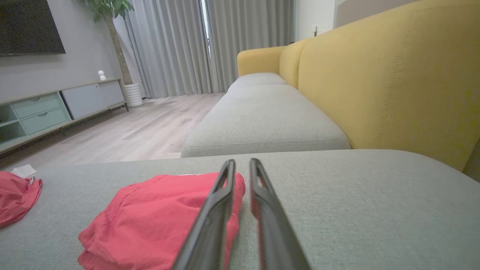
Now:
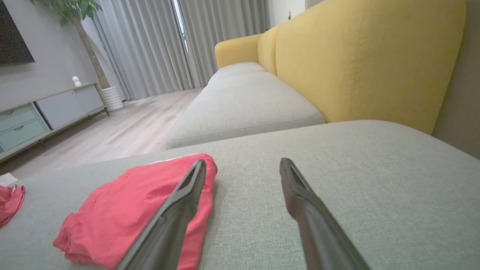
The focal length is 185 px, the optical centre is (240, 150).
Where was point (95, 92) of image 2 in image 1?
[118, 87]
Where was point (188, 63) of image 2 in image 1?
[209, 68]
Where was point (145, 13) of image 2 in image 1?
[174, 17]
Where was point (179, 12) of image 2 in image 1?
[206, 18]
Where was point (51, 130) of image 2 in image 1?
[72, 120]
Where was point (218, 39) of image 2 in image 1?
[241, 48]
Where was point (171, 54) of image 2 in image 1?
[194, 58]
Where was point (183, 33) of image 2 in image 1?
[207, 39]
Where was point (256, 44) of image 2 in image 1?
[278, 55]
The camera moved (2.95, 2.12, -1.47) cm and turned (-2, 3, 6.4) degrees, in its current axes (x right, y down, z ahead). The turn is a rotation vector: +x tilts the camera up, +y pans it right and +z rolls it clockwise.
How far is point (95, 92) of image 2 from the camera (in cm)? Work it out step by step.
Same point in image 1: (118, 87)
Lens distortion: small
Corrected for the turn = (118, 87) rotated by (2, -3, -6.4) degrees = (95, 92)
Parallax in x = 95 − 95 = 0 px, too small to triangulate
Depth by eye ≈ 252.4 cm
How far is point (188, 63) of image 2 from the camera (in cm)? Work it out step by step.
Same point in image 1: (209, 68)
Lens distortion: small
Corrected for the turn = (209, 68) rotated by (2, -3, -6.4) degrees = (189, 64)
Parallax in x = 189 − 188 = 1 px, too small to triangulate
Depth by eye ≈ 339.0 cm
